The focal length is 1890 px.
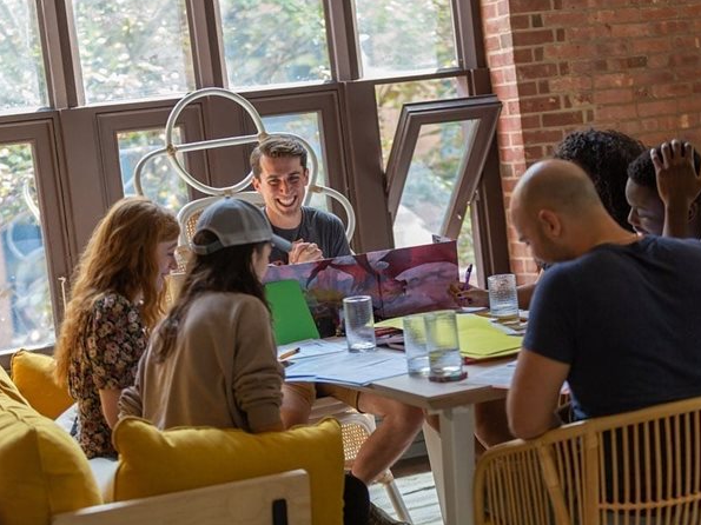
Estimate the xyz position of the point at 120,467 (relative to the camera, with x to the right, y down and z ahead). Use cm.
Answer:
(-45, 40, 370)

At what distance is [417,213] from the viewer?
7.73 meters

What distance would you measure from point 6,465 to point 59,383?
1215 mm

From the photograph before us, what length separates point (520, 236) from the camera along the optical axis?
12.0 ft

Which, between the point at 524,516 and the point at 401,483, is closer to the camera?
the point at 524,516

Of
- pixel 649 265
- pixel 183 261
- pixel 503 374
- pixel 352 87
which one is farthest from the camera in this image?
pixel 352 87

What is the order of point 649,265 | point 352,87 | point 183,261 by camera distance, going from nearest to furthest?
1. point 649,265
2. point 183,261
3. point 352,87

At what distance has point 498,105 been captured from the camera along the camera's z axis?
7612mm

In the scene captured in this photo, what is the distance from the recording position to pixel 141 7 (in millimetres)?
7054

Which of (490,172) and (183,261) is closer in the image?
(183,261)

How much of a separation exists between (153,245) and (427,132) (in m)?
3.00

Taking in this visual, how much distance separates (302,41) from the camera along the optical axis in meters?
7.39

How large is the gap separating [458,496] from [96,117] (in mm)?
3282

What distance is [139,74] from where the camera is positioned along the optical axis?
709cm

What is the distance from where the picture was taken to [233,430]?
3.92 metres

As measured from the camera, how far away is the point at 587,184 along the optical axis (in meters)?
3.55

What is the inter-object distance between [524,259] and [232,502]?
409 cm

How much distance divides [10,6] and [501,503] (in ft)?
12.1

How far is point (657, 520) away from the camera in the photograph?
139 inches

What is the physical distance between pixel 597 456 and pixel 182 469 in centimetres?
81

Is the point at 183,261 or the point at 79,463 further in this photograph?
the point at 183,261

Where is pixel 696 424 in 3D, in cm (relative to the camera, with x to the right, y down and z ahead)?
(64, 30, 350)

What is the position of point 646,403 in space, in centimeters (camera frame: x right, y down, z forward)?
(55, 26, 348)
